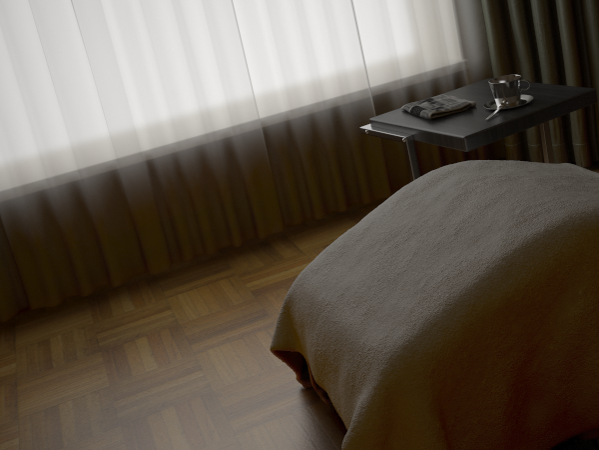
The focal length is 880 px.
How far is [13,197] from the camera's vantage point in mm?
3143

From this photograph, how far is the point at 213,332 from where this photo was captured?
2.83 meters

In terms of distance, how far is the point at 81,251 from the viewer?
3.26 meters

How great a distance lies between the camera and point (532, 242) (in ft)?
5.52

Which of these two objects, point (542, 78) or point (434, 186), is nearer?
point (434, 186)

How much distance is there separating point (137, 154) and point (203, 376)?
3.26 ft

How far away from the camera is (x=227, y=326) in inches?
112

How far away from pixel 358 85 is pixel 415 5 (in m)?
0.39

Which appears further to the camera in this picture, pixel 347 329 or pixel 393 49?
pixel 393 49

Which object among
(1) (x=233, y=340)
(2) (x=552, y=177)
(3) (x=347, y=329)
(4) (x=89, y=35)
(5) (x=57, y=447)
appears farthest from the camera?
(4) (x=89, y=35)

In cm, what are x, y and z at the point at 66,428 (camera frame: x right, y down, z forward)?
(-63, 55, 248)

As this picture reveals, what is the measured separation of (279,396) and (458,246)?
787mm

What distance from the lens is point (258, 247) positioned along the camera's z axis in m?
3.47

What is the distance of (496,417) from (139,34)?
2.02 metres

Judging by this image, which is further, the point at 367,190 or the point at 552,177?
the point at 367,190

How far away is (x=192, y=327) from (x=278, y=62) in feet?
3.49

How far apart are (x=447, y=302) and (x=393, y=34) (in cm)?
197

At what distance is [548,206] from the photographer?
1777 millimetres

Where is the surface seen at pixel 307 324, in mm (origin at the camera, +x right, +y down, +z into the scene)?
(21, 226, 2026)

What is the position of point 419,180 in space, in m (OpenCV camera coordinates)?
(0.30, -0.11, 2.17)

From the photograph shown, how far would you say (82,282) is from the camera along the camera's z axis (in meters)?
3.27

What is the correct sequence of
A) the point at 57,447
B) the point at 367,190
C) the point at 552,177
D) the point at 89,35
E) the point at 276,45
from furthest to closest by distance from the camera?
the point at 367,190 → the point at 276,45 → the point at 89,35 → the point at 57,447 → the point at 552,177

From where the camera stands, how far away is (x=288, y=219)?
3.51 metres
